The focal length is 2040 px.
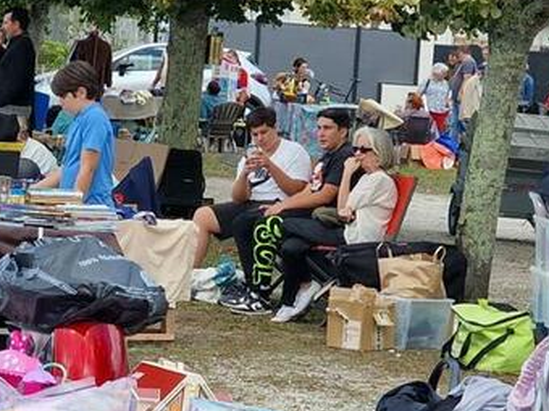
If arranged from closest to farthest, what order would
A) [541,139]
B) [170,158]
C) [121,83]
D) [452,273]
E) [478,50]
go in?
[452,273]
[170,158]
[541,139]
[121,83]
[478,50]

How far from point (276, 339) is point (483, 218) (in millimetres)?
2773

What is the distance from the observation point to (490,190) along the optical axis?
16031mm

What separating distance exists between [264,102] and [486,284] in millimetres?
22615

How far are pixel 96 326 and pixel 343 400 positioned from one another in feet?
8.22

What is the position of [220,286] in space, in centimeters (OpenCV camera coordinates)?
(-41, 62, 1564)

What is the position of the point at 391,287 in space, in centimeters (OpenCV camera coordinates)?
(80, 56, 1404)

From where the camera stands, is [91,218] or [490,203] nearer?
[91,218]

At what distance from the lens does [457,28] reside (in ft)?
62.6

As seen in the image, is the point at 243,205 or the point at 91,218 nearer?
the point at 91,218

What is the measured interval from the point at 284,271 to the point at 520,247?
8207mm

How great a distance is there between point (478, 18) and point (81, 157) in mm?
5667

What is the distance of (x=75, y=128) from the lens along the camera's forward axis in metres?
12.5

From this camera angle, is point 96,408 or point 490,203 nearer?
point 96,408

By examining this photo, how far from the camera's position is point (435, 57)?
168ft

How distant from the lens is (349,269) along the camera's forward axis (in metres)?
14.3

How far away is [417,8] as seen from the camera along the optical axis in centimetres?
1774

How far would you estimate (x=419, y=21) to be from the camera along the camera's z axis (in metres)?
18.0

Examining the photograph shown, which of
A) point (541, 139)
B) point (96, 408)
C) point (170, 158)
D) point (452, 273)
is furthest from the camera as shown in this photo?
point (541, 139)

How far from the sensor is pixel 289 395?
1173 centimetres

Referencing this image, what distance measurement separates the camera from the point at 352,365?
42.8 ft

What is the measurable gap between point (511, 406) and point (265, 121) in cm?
1105

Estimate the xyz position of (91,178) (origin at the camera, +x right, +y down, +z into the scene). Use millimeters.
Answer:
(-1135, -171, 12612)
